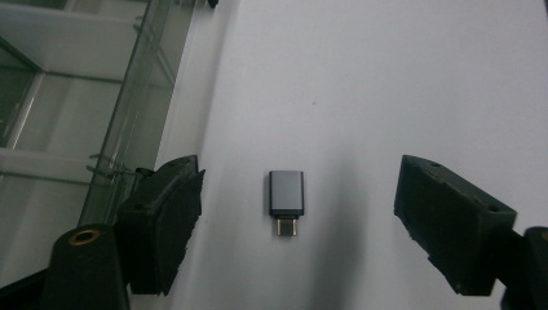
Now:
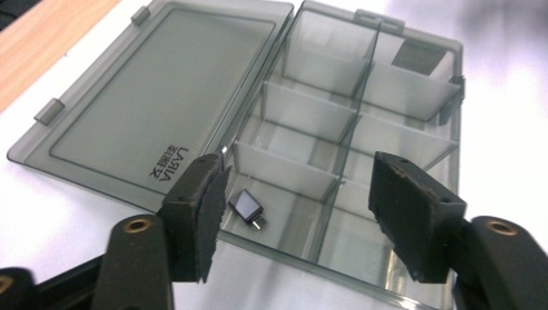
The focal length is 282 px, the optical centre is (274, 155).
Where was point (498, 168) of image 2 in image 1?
[304, 57]
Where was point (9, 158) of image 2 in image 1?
out of view
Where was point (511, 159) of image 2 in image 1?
[325, 39]
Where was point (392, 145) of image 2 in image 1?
[82, 53]
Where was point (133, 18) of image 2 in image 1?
out of view
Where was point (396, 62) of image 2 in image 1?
out of view
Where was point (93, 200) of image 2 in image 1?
out of view
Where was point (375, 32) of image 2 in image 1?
out of view
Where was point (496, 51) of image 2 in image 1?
out of view
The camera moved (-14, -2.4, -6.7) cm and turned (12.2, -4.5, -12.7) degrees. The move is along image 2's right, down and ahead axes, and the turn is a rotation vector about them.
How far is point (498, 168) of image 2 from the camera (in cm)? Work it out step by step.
In image 1: (304, 57)
Lens distortion: small
With the camera's turn undone = (304, 57) rotated by (-12.2, 4.5, 12.7) degrees = (338, 130)
Parallax in x = 338 - 498 = -160 px
Pixels from centre = 338 - 274 = 64 px
Depth = (focal length × move right - pixels from centre × move ahead) / parallax = (282 × (-14) - 64 × (-6.7)) / (-160) = (-3948 - (-428.8)) / (-160) = -3519.2 / (-160) = 22.0 cm
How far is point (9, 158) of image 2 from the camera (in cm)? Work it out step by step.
In image 1: out of view, so can't triangulate
Estimated depth ≈ 18.5 cm
